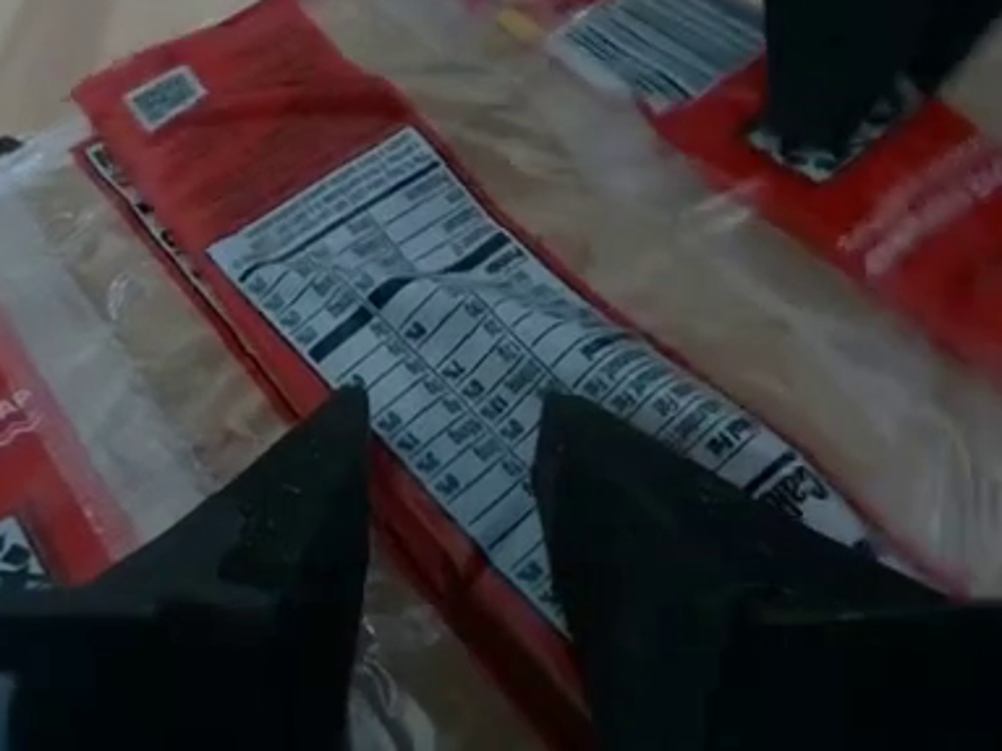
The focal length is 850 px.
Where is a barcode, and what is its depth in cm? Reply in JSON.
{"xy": [171, 92], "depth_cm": 16.0}
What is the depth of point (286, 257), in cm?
13.2
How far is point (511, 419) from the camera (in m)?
0.111
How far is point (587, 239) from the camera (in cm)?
12.6
